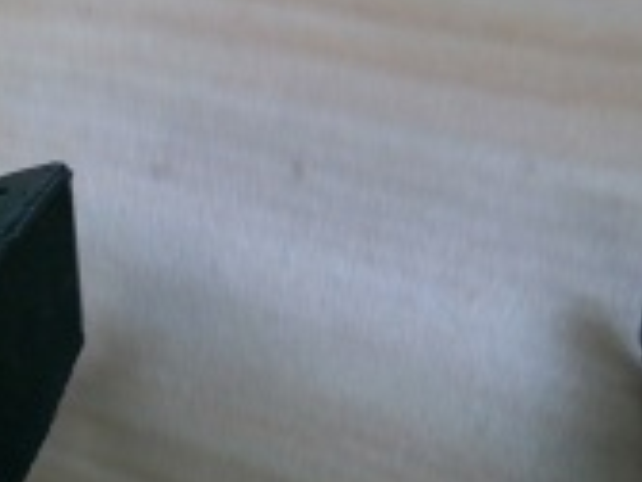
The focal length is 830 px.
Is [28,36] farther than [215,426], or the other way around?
[28,36]

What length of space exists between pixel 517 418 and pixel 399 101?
0.05 metres

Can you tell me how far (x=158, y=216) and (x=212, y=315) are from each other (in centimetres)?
1.7

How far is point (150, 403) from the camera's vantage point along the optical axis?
0.10 metres

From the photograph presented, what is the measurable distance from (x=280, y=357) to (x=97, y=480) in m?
0.03

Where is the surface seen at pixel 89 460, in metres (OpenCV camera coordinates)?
(-0.028, 0.027, 0.102)

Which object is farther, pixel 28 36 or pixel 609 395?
pixel 28 36

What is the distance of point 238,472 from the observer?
102mm

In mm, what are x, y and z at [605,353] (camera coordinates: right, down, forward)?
(36, 14, 109)

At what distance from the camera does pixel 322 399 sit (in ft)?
0.35

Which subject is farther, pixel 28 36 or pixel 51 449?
pixel 28 36

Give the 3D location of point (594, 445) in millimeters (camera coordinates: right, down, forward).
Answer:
(33, 25, 104)

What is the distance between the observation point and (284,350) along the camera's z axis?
10.9cm

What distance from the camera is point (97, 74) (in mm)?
127

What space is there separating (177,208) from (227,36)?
0.03 meters

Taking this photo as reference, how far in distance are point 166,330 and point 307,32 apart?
0.05 metres

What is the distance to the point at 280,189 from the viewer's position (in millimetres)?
119

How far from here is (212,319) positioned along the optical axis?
4.34 inches

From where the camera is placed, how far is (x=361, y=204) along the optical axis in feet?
0.39

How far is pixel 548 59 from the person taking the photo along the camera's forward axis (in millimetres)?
129
